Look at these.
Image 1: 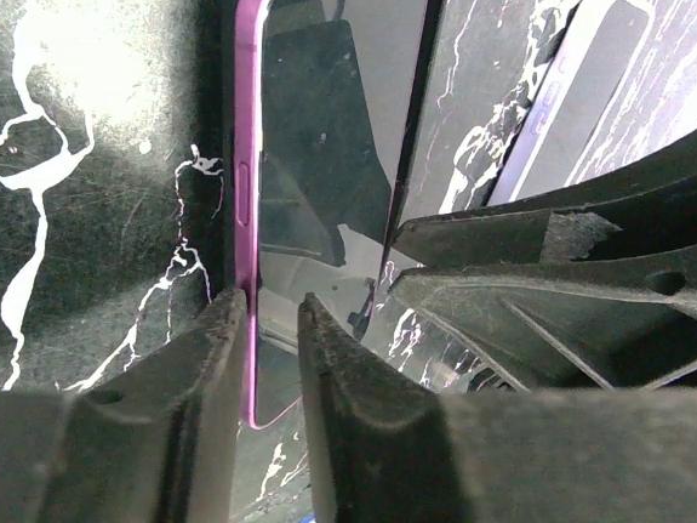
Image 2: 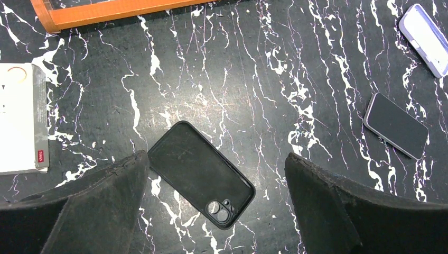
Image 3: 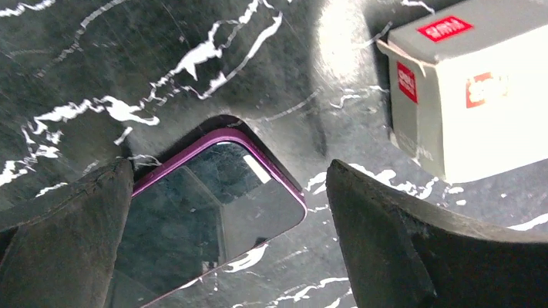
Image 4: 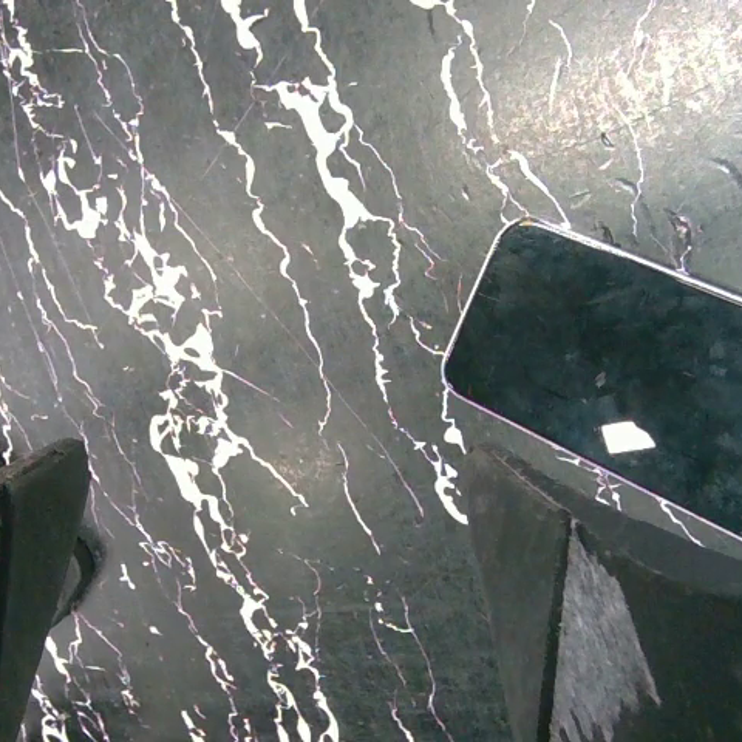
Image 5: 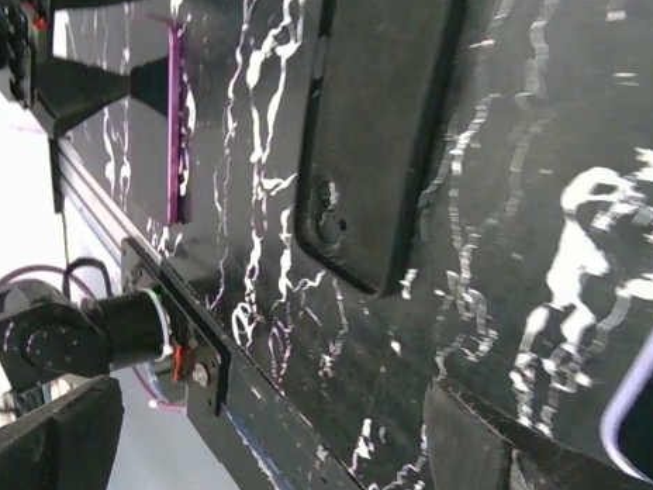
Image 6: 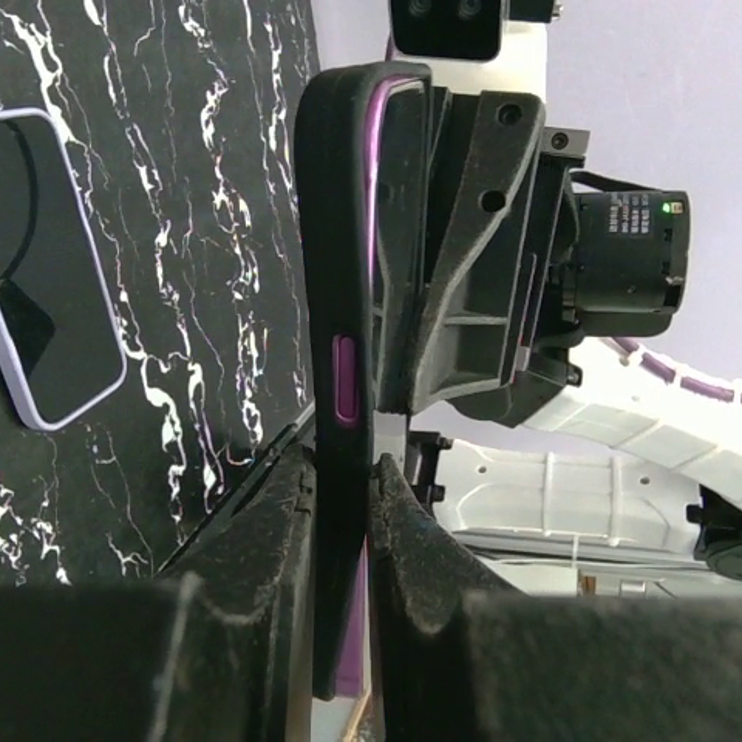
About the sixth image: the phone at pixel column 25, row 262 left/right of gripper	left
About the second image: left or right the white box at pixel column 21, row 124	left
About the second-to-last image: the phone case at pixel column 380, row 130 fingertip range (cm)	16
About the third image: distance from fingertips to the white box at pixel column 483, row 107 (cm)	10
